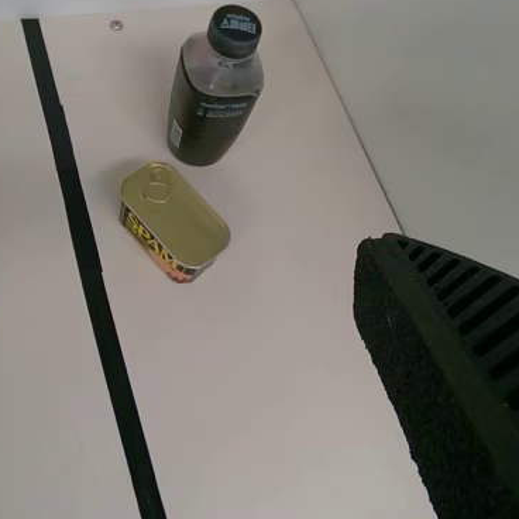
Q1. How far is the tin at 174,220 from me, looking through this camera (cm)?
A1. 46.4

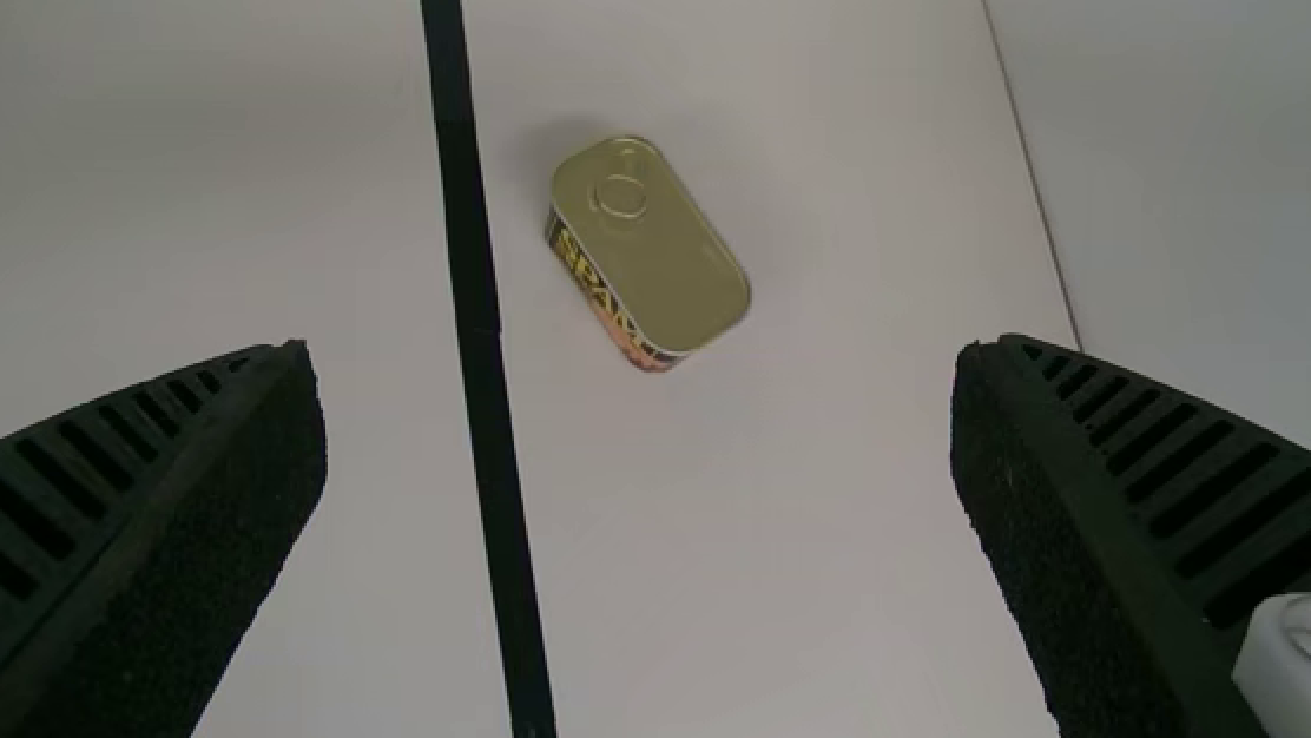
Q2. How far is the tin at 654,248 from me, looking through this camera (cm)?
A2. 40.1

